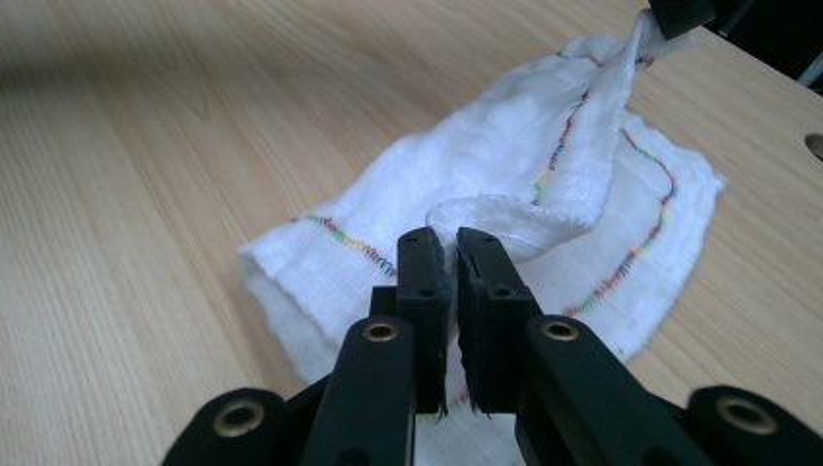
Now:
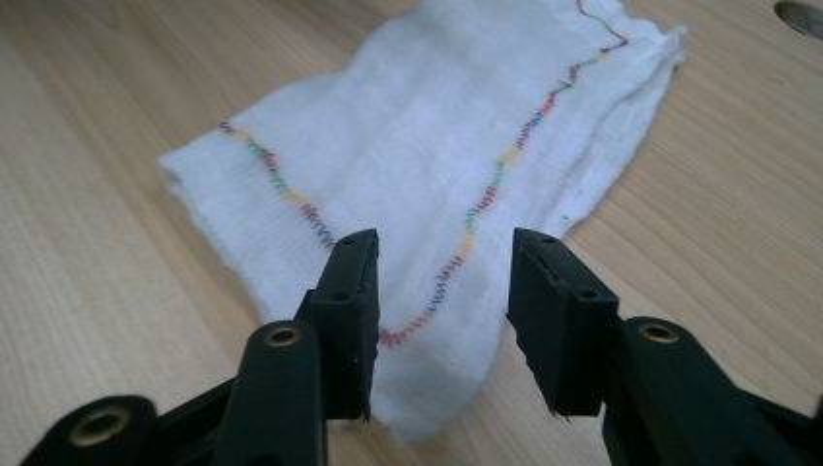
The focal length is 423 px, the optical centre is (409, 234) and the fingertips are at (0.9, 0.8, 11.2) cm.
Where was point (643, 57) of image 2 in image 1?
[688, 185]
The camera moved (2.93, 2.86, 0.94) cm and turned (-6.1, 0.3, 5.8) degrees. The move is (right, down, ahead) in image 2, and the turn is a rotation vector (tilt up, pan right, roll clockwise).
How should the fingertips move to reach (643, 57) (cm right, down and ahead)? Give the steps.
Match in image 1: (688, 185)
Lens distortion: small
With the camera's turn undone = (688, 185) rotated by (6.1, -0.3, -5.8) degrees = (682, 110)
Shift in y = 110 − 57 = 53 px
Pixels from centre = 110 − 234 = -124 px
Depth = (focal length × move down − pixels from centre × move ahead) / shift = (423 × 2.86 − (-124) × 0.94) / 53 = (1209.78 − (-116.56)) / 53 = 1326.34 / 53 = 25.0 cm
Right of the camera = (x − centre x) × depth / focal length = (643 − 409) × 25.0 / 423 = 13.8 cm
Down from the camera = (y − centre y) × depth / focal length = (57 − 234) × 25.0 / 423 = -10.5 cm
From the fingertips = (right, down, depth) − fingertips = (13.8, -10.5, 25.0) − (0.9, 0.8, 11.2) = (12.9, -11.3, 13.8) cm
If I closed now, would that point be between the fingertips? no
